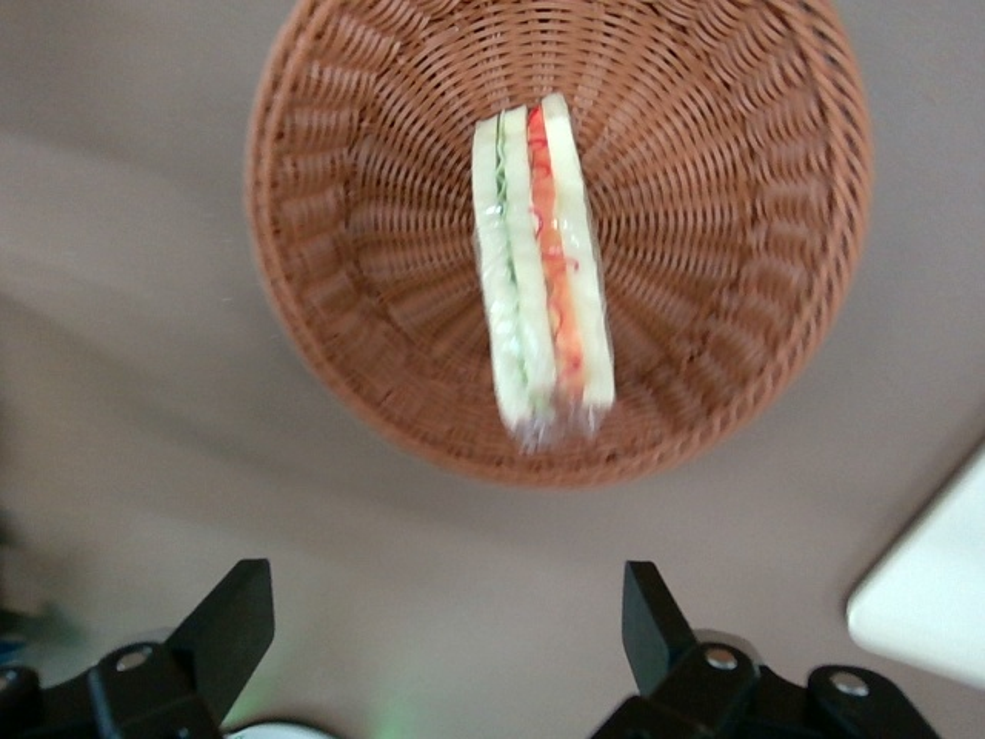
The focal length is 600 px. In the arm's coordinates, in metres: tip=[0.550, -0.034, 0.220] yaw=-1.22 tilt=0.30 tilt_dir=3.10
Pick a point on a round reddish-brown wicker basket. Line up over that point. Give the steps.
Round reddish-brown wicker basket: at (719, 116)
Where the gripper would land: (492, 403)
Offset right in the image ≈ 0.103 m
Offset up in the image ≈ 0.107 m
Image right, in the arm's axes = (cos(yaw), sin(yaw)) = (cos(-1.22), sin(-1.22)) = (0.344, -0.939)
Image up, in the arm's axes = (-sin(yaw), cos(yaw)) = (0.939, 0.344)
Move = offset right · image right + offset up · image up = 0.103 · (0.344, -0.939) + 0.107 · (0.939, 0.344) = (0.136, -0.060) m
New position = tip + move = (0.550, -0.034) + (0.136, -0.060) = (0.686, -0.094) m
Length of the move = √(0.136² + (-0.060)²) = 0.149 m
Already lined up (within 0.02 m)? 0.149 ≥ 0.02, so no
